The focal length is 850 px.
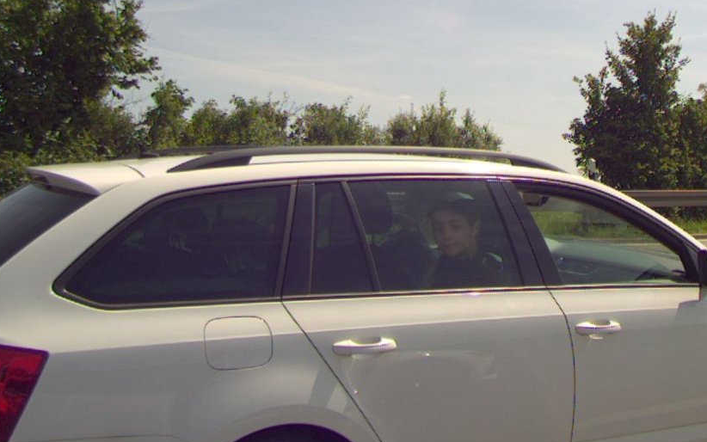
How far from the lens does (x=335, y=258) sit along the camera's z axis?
4.07 metres

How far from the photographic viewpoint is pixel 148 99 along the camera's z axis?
589 inches

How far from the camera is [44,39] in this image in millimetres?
14774

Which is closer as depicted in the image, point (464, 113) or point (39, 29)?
point (39, 29)

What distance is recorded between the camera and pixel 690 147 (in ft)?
68.6

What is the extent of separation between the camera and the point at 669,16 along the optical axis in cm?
2064

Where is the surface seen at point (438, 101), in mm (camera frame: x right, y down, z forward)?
(1826, -2503, 18198)

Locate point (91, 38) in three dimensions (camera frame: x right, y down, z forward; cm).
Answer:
(-453, -303, 1451)

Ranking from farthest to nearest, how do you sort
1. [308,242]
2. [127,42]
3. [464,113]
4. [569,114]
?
[569,114] > [464,113] > [127,42] > [308,242]

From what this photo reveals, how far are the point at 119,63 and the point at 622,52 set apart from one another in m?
12.9

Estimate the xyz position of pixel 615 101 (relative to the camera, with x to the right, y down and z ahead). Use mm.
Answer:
(6431, -2813, 20510)

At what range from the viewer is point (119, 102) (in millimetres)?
14426

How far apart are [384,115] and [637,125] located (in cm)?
657

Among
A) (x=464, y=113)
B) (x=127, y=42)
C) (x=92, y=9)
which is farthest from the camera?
(x=464, y=113)

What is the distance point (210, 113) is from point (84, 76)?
234 centimetres

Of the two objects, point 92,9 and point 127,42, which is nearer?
point 92,9

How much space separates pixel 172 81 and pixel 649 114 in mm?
11589

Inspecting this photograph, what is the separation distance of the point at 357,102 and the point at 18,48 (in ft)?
20.2

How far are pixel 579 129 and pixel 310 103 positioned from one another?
7.42 metres

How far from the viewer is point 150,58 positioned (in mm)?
16257

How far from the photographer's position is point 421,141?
57.7ft

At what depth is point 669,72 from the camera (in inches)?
852

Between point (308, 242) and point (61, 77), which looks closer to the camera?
point (308, 242)
